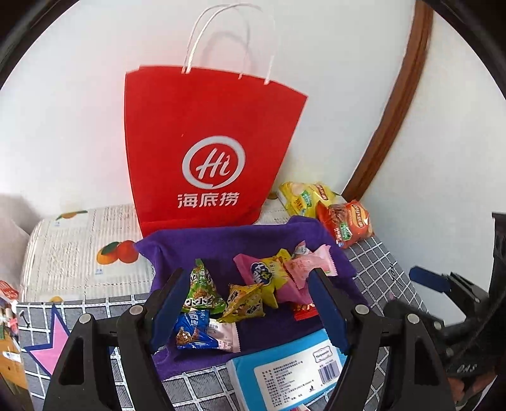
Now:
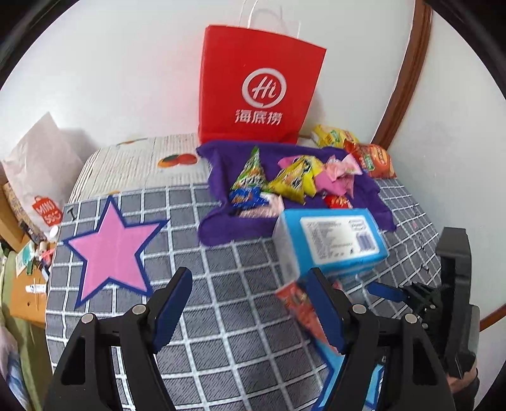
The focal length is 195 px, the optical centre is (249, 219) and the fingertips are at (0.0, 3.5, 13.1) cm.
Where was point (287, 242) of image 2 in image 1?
[239, 391]
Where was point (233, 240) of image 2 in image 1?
[184, 372]
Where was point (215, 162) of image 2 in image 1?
[156, 267]
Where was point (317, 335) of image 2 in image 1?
out of view
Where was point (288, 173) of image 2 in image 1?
[242, 301]
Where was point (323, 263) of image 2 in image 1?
[278, 410]
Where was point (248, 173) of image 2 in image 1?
[193, 293]
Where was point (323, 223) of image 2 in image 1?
[280, 367]
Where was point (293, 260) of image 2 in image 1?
[246, 408]
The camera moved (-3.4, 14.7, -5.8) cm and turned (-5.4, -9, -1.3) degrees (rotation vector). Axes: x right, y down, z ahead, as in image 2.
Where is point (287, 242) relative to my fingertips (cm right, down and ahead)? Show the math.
Same point in image 1: (239, 391)
Lens distortion: too large to triangulate
Depth ≈ 22.5 cm
Right of the camera = (x − centre x) × depth / focal length = (287 − 249) × 22.5 / 195 = 4.4 cm
Down from the camera = (y − centre y) × depth / focal length = (242 − 219) × 22.5 / 195 = 2.7 cm
Offset = (right, down, depth) − fingertips = (4.4, 2.7, 22.5) − (0.0, 3.5, 13.1) = (4.4, -0.8, 9.4) cm
Between the fingers? no
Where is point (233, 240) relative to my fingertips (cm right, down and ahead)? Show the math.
Same point in image 1: (184, 372)
Lens distortion: too large to triangulate
Depth ≈ 26.9 cm
Right of the camera = (x − centre x) × depth / focal length = (233 − 249) × 26.9 / 195 = -2.2 cm
Down from the camera = (y − centre y) × depth / focal length = (240 − 219) × 26.9 / 195 = 2.9 cm
Offset = (right, down, depth) − fingertips = (-2.2, 2.9, 26.9) − (0.0, 3.5, 13.1) = (-2.2, -0.6, 13.8) cm
Between the fingers? no
